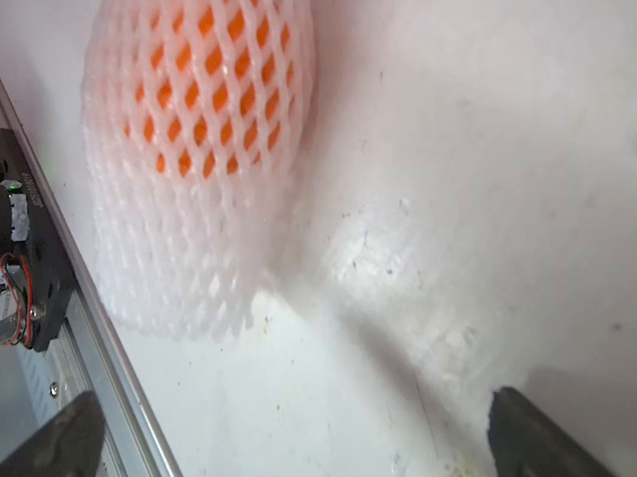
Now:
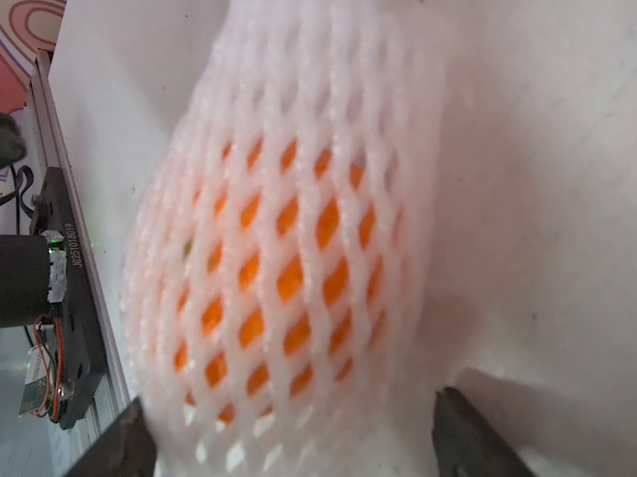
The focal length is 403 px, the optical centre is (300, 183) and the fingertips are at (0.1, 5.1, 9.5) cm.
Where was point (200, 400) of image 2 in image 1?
[166, 153]
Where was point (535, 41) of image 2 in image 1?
out of view
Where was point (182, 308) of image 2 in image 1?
[141, 96]
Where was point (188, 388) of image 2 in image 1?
[158, 149]
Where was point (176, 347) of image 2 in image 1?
[144, 124]
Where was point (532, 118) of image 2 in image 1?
out of view
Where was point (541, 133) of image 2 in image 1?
out of view
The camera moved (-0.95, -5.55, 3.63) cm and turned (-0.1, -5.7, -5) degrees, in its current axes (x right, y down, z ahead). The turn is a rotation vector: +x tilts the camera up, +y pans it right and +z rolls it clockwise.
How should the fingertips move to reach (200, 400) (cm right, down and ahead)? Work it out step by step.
Match in image 1: (166, 153)
Lens distortion: small
Without the rotation = (166, 153) rotated by (0.1, 5.7, 5) degrees = (212, 144)
Disparity in y = 144 - 400 = -256 px
Pixels from centre = 144 - 183 = -39 px
Depth = (focal length · move down - pixels from centre · move ahead) / disparity = (403 · (-5.55) - (-39) · 3.63) / (-256) = (-2236.65 - (-141.57)) / (-256) = -2095.08 / (-256) = 8.2 cm
Right of the camera ≈ -2.0 cm
Down from the camera ≈ 4.1 cm
Offset = (right, down, depth) - fingertips = (-2.0, 4.1, 8.2) - (0.1, 5.1, 9.5) = (-2.1, -1.0, -1.3) cm
Would the fingertips close on that exact spot? maybe
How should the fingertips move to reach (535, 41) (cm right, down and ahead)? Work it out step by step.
Match in image 1: out of view, so can't triangulate
Depth ≈ 8.9 cm
Right of the camera ≈ 5.3 cm
Down from the camera ≈ -3.0 cm
Offset = (right, down, depth) - fingertips = (5.3, -3.0, 8.9) - (0.1, 5.1, 9.5) = (5.2, -8.1, -0.6) cm
Would the fingertips close on that exact spot? no
